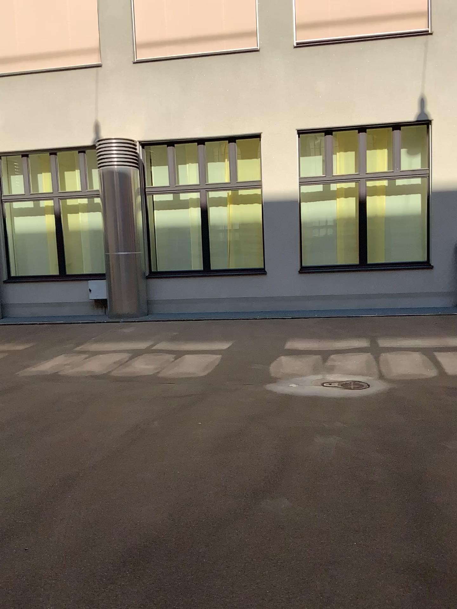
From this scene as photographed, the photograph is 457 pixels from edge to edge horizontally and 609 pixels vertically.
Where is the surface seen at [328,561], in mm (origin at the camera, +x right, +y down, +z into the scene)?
(442, 1155, 2266)

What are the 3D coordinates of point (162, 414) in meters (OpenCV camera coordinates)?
(-0.61, 1.00, 4.56)

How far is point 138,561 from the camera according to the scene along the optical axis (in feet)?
7.60

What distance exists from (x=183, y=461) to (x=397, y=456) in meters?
1.44

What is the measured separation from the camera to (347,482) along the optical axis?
3.05m

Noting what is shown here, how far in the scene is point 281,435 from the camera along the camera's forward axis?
12.9 ft

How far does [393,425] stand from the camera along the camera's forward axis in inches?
158

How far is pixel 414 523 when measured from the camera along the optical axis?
2561 millimetres

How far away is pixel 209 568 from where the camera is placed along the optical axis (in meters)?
2.24

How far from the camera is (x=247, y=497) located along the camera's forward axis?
290 cm

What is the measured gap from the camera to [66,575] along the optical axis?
2.23 m

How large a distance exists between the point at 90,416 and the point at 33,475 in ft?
4.01

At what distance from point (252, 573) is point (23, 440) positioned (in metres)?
2.49

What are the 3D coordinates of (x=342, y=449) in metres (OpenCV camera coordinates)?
(0.80, 1.04, 3.59)

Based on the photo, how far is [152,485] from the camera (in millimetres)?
3102
